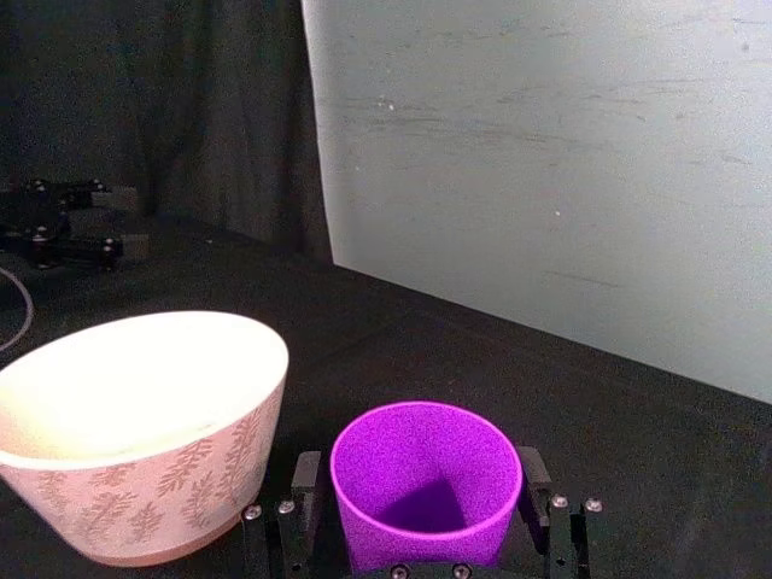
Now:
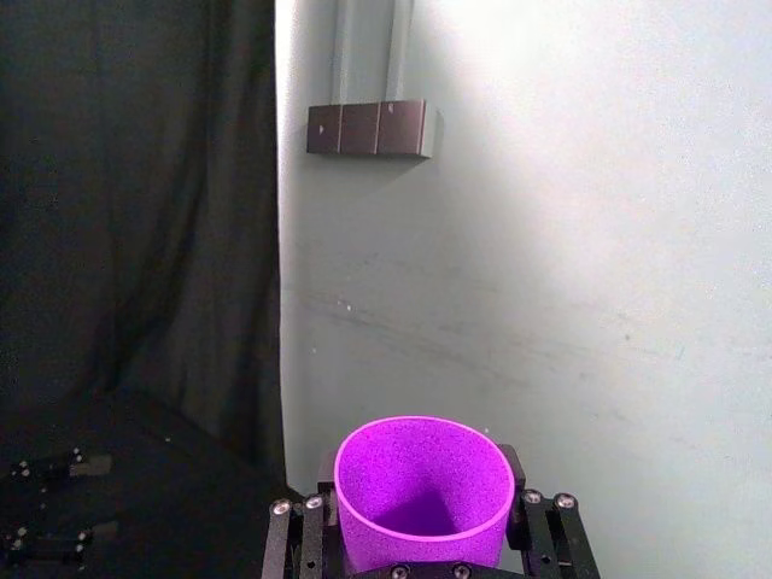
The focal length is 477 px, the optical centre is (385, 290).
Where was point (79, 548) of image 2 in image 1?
[107, 249]
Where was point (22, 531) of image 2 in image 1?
[41, 228]
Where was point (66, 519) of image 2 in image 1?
[113, 295]
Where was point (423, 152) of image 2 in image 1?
out of view
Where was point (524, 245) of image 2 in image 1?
out of view
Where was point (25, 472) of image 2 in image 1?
[41, 188]
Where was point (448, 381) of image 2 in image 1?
[510, 165]
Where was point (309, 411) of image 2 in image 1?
[358, 238]
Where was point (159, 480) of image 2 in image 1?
[204, 268]
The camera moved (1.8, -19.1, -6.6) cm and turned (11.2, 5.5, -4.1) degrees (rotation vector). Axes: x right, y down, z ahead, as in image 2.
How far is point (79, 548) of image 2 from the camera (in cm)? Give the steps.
Match in image 1: (107, 249)
Lens distortion: small
Corrected for the turn = (107, 249) rotated by (-11.2, -5.5, 4.1) degrees = (43, 320)
Shift in y = 320 - 548 = -228 px
Pixels from centre = 320 - 290 = 30 px
Depth = (focal length * move down - pixels from centre * move ahead) / shift = (477 * (-19.1) - 30 * (-6.6)) / (-228) = (-9110.7 - (-198)) / (-228) = -8912.7 / (-228) = 39.1 cm
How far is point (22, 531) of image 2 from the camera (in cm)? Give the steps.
Match in image 1: (41, 228)
Lens distortion: small
Corrected for the turn = (41, 228) rotated by (-11.2, -5.5, 4.1) degrees = (-27, 293)
Shift in y = 293 - 531 = -238 px
Pixels from centre = 293 - 290 = 3 px
Depth = (focal length * move down - pixels from centre * move ahead) / shift = (477 * (-19.1) - 3 * (-6.6)) / (-238) = (-9110.7 - (-19.8)) / (-238) = -9090.9 / (-238) = 38.2 cm
